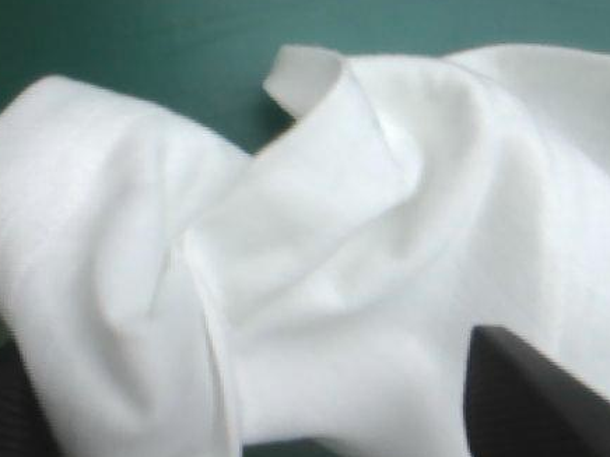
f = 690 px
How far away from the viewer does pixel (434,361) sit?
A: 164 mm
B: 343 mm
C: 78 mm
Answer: A
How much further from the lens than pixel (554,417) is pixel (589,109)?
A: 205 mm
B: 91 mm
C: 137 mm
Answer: B
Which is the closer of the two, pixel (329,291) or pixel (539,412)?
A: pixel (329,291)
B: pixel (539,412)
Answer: B
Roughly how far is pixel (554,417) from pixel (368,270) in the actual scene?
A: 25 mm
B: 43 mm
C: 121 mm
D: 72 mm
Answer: D
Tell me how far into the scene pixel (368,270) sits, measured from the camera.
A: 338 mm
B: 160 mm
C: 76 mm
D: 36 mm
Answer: B
